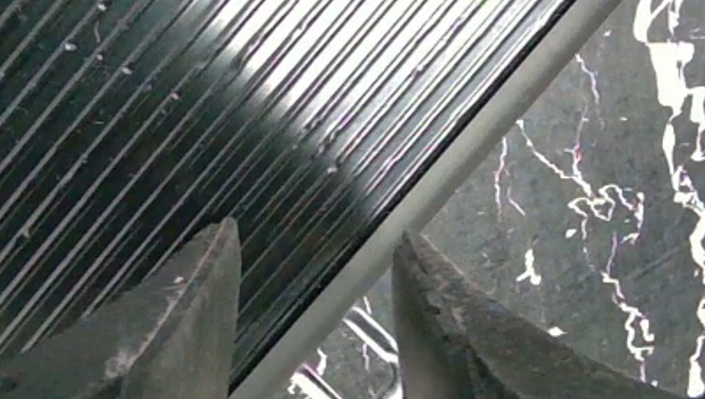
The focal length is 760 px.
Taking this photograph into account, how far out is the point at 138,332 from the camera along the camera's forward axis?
8.9 centimetres

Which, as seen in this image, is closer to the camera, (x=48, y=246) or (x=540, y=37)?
(x=48, y=246)

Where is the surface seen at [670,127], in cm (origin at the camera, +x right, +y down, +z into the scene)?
(11.4, -2.6, 27.7)

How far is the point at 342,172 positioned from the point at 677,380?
252 mm

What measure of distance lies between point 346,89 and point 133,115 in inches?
1.59

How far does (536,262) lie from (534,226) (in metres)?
0.015

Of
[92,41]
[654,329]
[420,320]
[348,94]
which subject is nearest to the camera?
[420,320]

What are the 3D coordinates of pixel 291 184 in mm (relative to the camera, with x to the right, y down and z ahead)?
(-12, -3, 150)

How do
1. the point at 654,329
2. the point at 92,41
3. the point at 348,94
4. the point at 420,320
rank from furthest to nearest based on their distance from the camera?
the point at 654,329, the point at 348,94, the point at 92,41, the point at 420,320

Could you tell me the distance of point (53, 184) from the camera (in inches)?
5.19

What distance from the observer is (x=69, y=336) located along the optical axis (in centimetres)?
8.8

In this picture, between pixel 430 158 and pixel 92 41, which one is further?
pixel 430 158

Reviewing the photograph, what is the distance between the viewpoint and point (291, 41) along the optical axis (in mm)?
138

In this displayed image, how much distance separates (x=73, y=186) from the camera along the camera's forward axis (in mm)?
133

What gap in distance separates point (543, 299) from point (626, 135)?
0.067 metres

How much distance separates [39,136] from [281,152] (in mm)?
44

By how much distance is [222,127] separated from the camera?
140 millimetres

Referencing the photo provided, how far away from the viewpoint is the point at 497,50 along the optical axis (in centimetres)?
15.6

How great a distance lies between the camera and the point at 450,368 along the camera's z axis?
0.080 m

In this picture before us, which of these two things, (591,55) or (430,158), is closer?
(430,158)

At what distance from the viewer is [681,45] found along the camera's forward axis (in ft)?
0.860

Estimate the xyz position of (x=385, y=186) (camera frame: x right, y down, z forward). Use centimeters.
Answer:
(0.7, -0.3, 15.9)

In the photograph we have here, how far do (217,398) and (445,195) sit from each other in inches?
2.82
